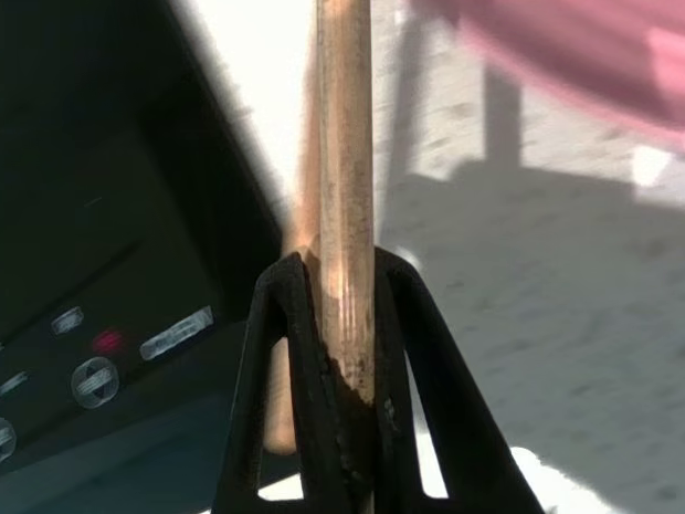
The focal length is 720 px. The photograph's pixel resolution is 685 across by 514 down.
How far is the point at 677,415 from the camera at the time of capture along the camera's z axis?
0.139 metres

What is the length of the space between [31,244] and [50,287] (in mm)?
14

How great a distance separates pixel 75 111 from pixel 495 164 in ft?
0.366

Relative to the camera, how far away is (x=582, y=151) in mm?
145

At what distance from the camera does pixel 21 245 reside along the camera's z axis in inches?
7.85

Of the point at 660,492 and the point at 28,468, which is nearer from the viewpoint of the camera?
the point at 660,492

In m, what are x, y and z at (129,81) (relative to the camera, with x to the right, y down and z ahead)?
(-0.055, -0.045, 0.183)

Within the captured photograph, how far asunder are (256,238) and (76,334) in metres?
0.062

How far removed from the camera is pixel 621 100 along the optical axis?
5.21 inches

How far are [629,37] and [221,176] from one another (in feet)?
0.303

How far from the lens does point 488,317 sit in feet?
0.502

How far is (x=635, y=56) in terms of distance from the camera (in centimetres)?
13.1

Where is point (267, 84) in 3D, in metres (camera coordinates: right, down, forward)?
(-0.018, -0.041, 0.171)

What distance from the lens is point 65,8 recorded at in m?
0.190

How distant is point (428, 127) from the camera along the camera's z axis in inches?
6.18

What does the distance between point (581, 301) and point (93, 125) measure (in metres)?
0.129

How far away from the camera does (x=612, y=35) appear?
13.2 cm

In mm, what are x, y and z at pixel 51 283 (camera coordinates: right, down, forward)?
(-82, 7, 195)

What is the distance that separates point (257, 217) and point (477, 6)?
0.068 metres

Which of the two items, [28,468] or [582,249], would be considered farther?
[28,468]
